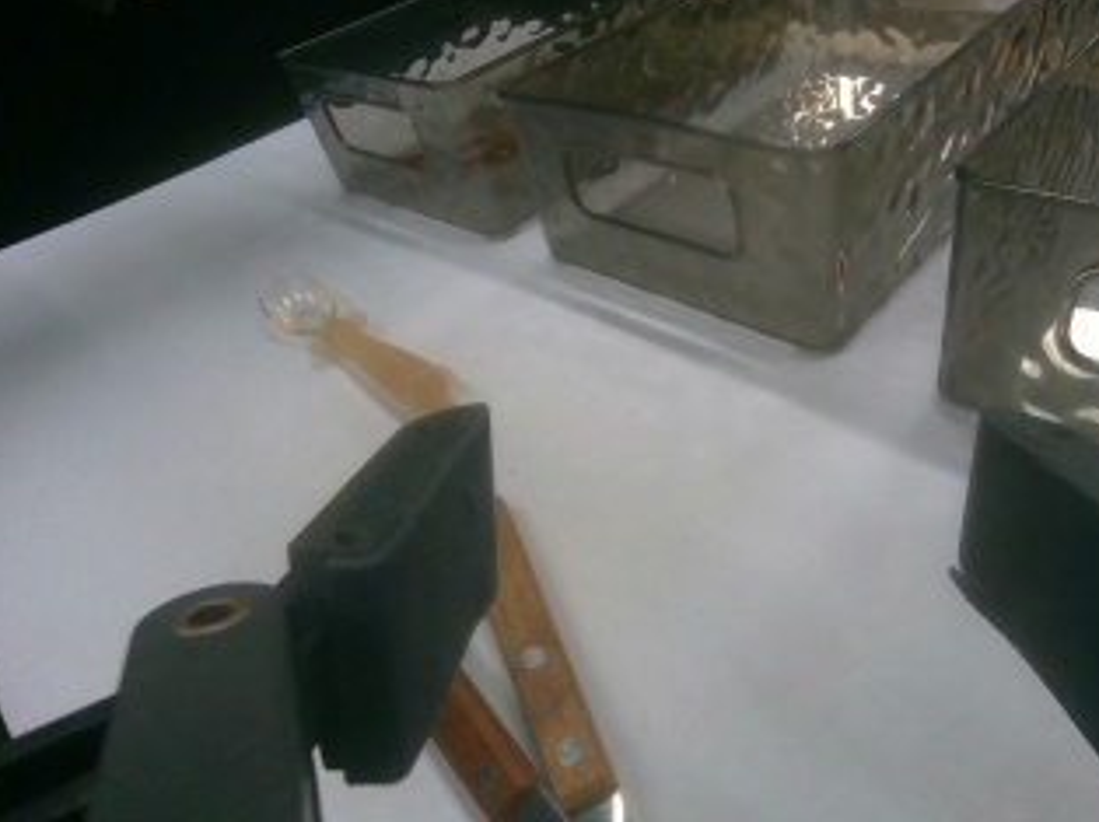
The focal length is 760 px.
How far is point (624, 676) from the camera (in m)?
0.191
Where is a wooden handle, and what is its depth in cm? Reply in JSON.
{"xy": [572, 750], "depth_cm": 16.5}
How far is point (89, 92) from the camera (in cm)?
51.1
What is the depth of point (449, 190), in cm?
36.6
